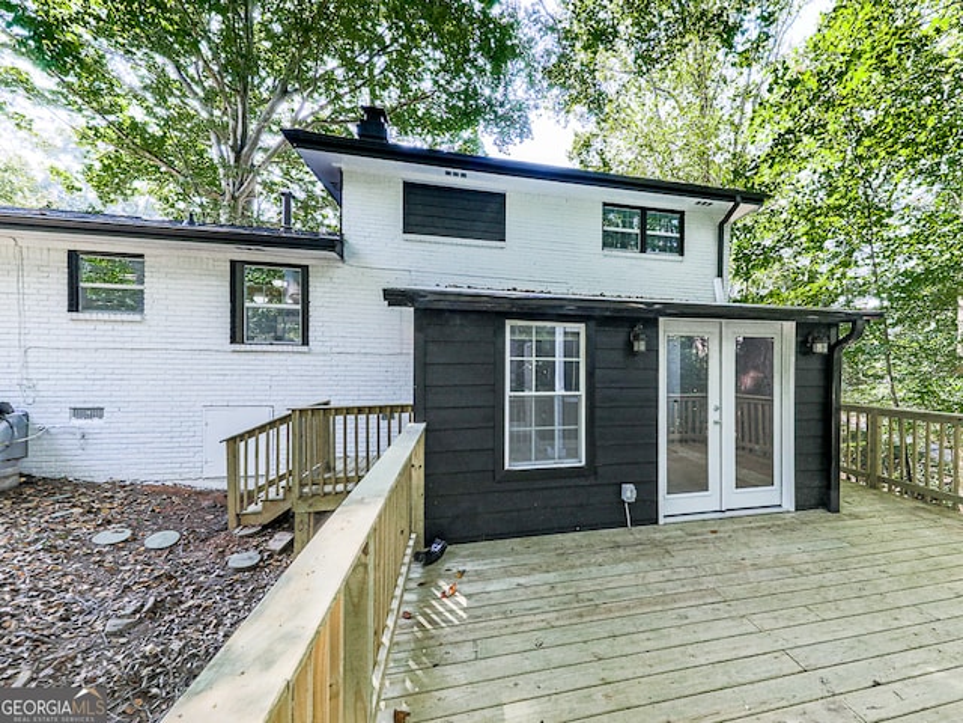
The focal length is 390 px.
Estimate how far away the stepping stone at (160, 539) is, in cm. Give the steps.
Edge pixels: (143, 543), (180, 537)
Physical span ≈ 40.1 cm
Span in the image = √((180 - 143)² + (543 - 537)²) = 37 px
Distance from the camera = focal length · physical span / span in the image = 390 · 40.1 / 37 = 422.7 cm
